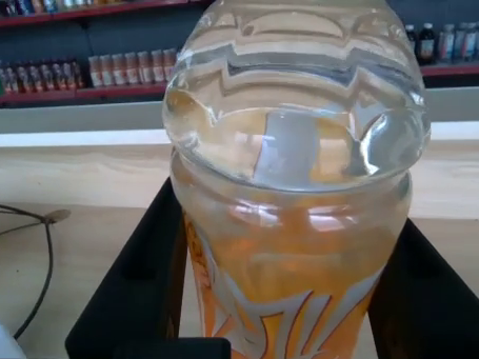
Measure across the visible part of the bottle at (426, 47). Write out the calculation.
Real size ≈ 16.5 cm
Endpoints: (425, 63), (428, 24)
Size in the image = √((428 - 425)² + (63 - 24)²) = 39 px
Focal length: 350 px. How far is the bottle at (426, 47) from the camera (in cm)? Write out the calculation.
Depth = focal length × real size / size in the image = 350 × 16.5 / 39 = 148.1 cm
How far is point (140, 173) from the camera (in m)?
0.515
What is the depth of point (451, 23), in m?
1.482
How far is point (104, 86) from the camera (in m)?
1.866
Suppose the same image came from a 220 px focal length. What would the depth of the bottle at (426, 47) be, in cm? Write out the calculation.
Depth = focal length × real size / size in the image = 220 × 16.5 / 39 = 93.1 cm
